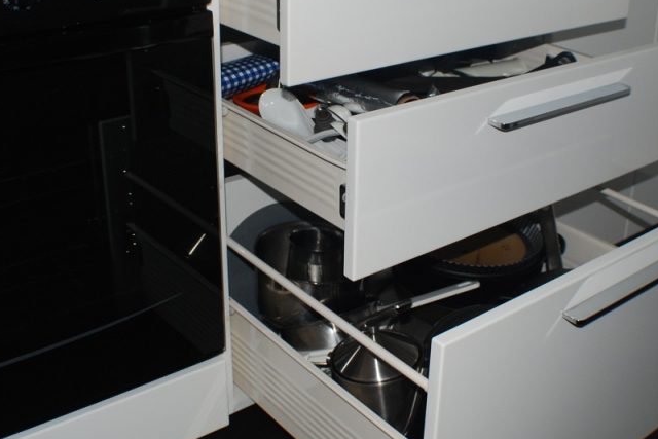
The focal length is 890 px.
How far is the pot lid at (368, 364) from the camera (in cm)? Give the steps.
Endpoints: (330, 370), (419, 347)
True size ≈ 11.8 cm
Apparent size = √((419 - 330)² + (370 - 347)²) = 92 px
Distance from the camera = focal length · true size / apparent size = 890 · 11.8 / 92 = 114.2 cm
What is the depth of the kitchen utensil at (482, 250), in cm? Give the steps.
Endpoints: (418, 266), (541, 226)
True size ≈ 20.3 cm
Apparent size = √((541 - 418)² + (266 - 226)²) = 129 px
Distance from the camera = focal length · true size / apparent size = 890 · 20.3 / 129 = 140.1 cm
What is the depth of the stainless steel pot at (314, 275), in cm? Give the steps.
Endpoints: (296, 220), (296, 323)
True size ≈ 14.9 cm
Apparent size = 323 - 220 = 103 px
Distance from the camera = focal length · true size / apparent size = 890 · 14.9 / 103 = 128.7 cm
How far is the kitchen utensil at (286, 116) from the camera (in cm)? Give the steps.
Endpoints: (259, 99), (314, 126)
True size ≈ 7.7 cm
Apparent size = √((314 - 259)² + (126 - 99)²) = 61 px
Distance from the camera = focal length · true size / apparent size = 890 · 7.7 / 61 = 112.3 cm
